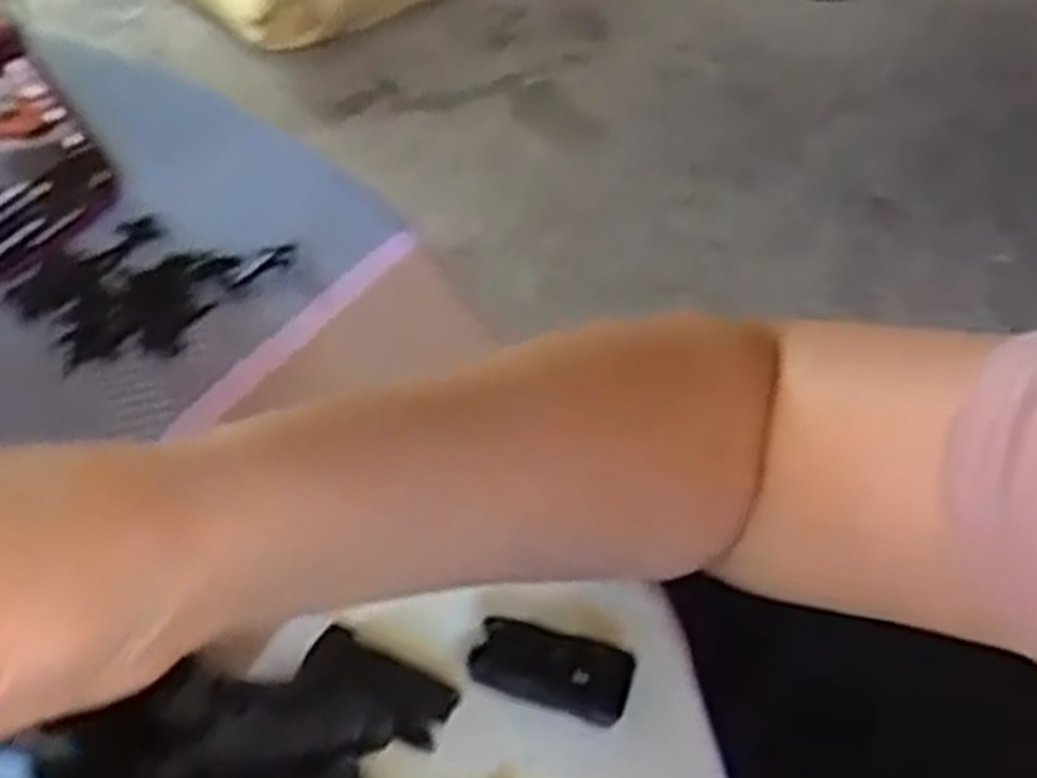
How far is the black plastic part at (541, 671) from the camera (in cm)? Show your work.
Opposite edges: (473, 648), (627, 699)
Physical size ≈ 4.7 cm
Size in pixels = sqrt((627 - 473)^2 + (699 - 648)^2) = 162 px
Focal length ≈ 1110 px
Distance = focal length * physical size / size in pixels = 1110 * 4.7 / 162 = 32.2 cm
